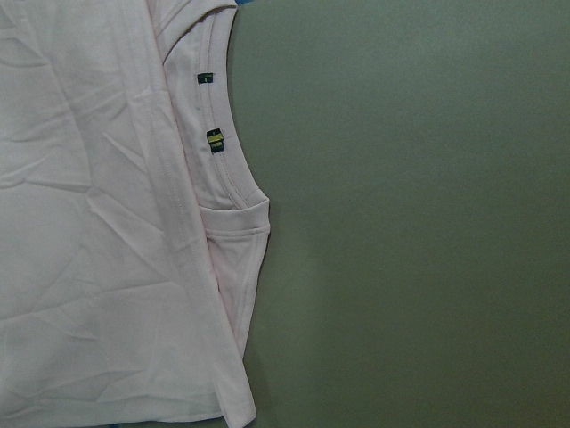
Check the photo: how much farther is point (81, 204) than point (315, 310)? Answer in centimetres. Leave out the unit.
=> 5
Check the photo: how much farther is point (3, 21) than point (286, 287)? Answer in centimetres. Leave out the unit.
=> 6
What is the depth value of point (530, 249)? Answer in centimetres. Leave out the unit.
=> 27
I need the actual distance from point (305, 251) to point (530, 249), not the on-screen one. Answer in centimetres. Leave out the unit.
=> 15
